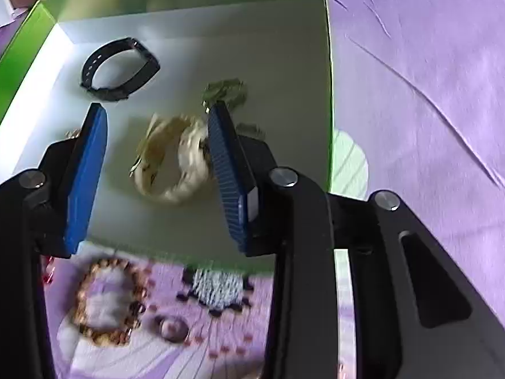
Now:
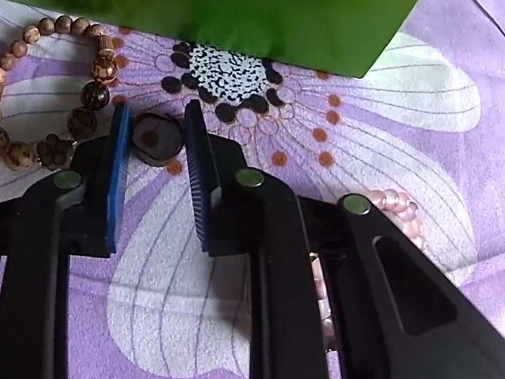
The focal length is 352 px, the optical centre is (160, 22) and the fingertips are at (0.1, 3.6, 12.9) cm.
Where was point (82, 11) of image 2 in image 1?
[123, 248]
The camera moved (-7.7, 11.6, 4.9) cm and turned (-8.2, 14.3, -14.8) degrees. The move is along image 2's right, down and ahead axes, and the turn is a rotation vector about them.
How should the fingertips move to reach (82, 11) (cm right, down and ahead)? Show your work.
Match in image 1: (123, 248)
Lens distortion: too large to triangulate
Depth ~ 15.8 cm
Right of the camera = (x - centre x) * depth / focal length = (82 - 160) * 15.8 / 352 = -3.5 cm
Down from the camera = (y - centre y) * depth / focal length = (11 - 22) * 15.8 / 352 = -0.5 cm
From the fingertips = (right, down, depth) - fingertips = (-3.5, -0.5, 15.8) - (0.1, 3.6, 12.9) = (-3.6, -4.1, 2.9) cm
If I closed now, would that point be between the fingertips? no
